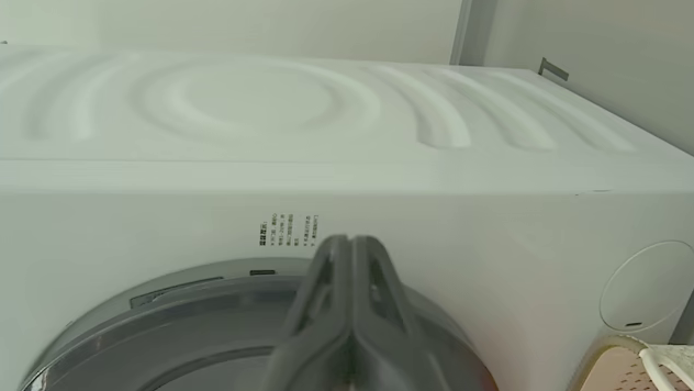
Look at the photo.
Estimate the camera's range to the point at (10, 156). 330 mm.
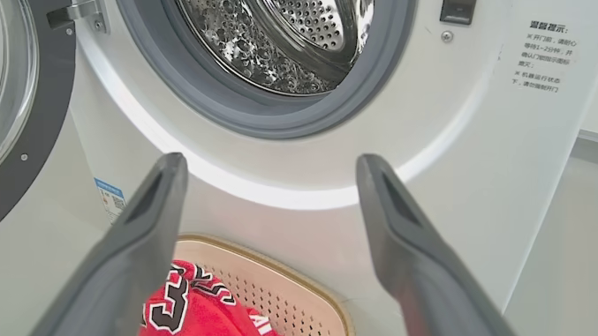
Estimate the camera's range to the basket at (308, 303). 493 mm.
